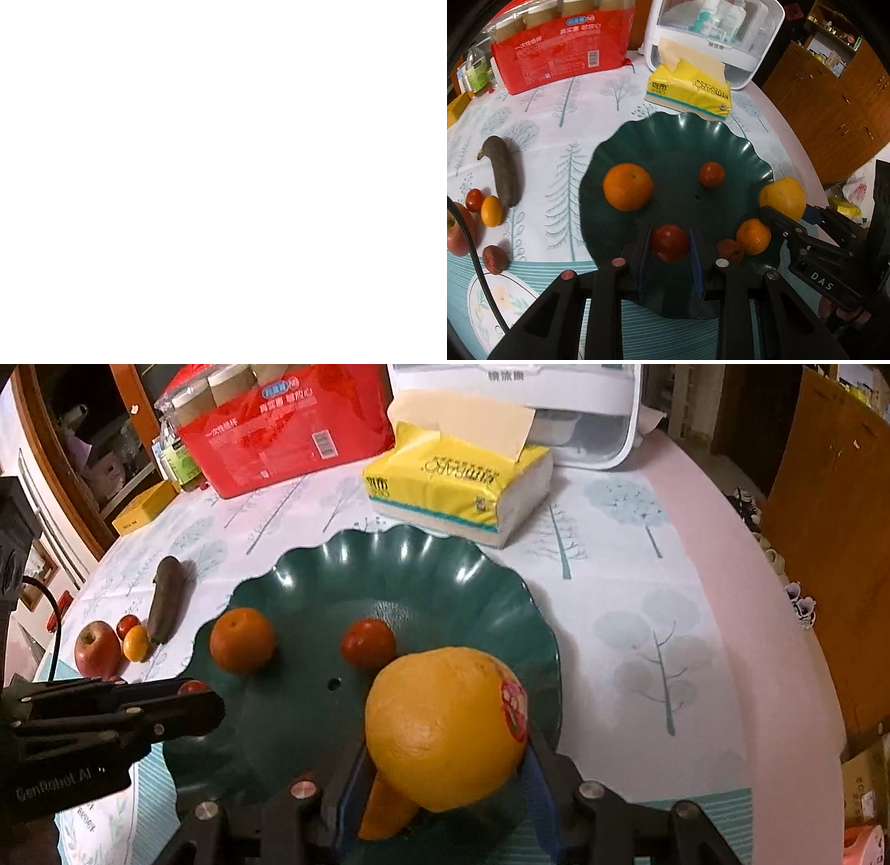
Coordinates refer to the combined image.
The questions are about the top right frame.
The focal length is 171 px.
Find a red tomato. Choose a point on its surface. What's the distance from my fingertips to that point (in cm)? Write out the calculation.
Where the fingertips would meet: at (667, 232), depth ~ 13.1 cm
Red tomato: at (670, 245), depth ~ 10.4 cm
Ahead = object depth - fingertip depth = 10.4 - 13.1 = -2.7 cm
Right of the fingertips ~ 0.2 cm
Down from the fingertips ~ 0.1 cm
Straight-line distance = sqrt(ahead**2 + right**2 + down**2) = sqrt((-2.7)**2 + 0.2**2 + 0.1**2) = 2.7 cm
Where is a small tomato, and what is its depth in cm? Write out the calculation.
Pixel: (712, 174)
Edge pixels: (712, 161), (712, 187)
Size in the image = 187 - 161 = 26 px
Actual size ~ 2.8 cm
Distance from the camera = focal length * actual size / size in the image = 171 * 2.8 / 26 = 18.4 cm
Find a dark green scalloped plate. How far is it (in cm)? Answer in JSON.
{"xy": [674, 139], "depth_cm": 21.2}
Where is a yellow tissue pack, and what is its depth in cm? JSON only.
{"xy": [690, 88], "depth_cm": 21.6}
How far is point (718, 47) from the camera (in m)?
0.225
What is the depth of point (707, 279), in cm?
6.8
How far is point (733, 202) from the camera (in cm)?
19.4
